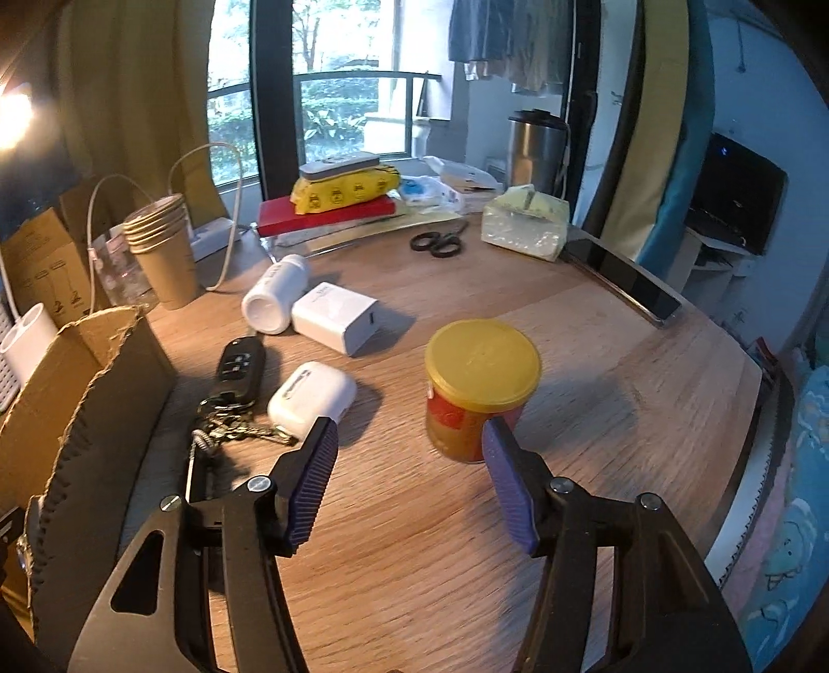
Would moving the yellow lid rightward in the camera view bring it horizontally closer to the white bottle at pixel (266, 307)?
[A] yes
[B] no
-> B
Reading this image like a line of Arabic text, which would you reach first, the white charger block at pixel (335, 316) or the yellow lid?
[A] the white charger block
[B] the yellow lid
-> B
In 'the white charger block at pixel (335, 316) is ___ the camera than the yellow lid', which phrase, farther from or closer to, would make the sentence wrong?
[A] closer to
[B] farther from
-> A
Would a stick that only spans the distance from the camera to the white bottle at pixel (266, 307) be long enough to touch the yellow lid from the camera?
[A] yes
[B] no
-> A
